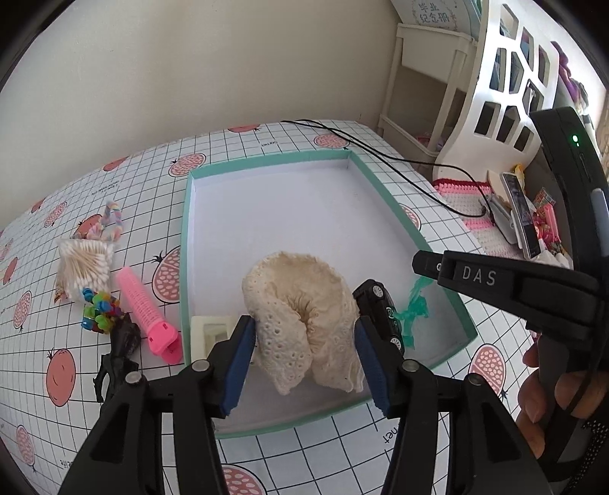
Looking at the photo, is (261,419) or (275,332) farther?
(261,419)

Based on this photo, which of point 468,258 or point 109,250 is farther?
point 109,250

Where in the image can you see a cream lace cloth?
[297,324]

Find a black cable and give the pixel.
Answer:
(379, 154)

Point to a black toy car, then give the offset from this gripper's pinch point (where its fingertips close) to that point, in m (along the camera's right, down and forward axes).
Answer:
[380,312], offset (0.059, 0.003, 0.037)

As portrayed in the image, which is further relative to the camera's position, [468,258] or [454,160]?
[454,160]

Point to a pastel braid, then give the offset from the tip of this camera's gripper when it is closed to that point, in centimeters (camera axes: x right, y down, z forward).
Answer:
[110,225], offset (-27.3, -8.7, 11.6)

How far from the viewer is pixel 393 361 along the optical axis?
0.264 ft

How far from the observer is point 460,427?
0.049 meters

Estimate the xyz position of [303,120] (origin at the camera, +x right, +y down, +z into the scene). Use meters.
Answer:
(0.001, -0.309, 0.445)

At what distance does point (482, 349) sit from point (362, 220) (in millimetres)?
205

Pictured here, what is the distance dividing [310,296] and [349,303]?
0.86 inches

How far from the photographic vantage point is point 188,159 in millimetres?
339

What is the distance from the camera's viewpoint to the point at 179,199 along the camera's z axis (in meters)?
0.278

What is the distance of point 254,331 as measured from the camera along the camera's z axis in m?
0.113

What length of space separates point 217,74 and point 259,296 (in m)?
0.496

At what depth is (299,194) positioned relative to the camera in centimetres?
28.6

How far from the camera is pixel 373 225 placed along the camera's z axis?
0.263m

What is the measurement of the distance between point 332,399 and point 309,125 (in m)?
0.463

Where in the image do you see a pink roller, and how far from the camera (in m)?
(146, 312), 0.158 m

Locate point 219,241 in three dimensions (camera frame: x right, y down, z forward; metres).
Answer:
(-0.089, -0.022, 0.235)

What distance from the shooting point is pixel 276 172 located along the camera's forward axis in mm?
306
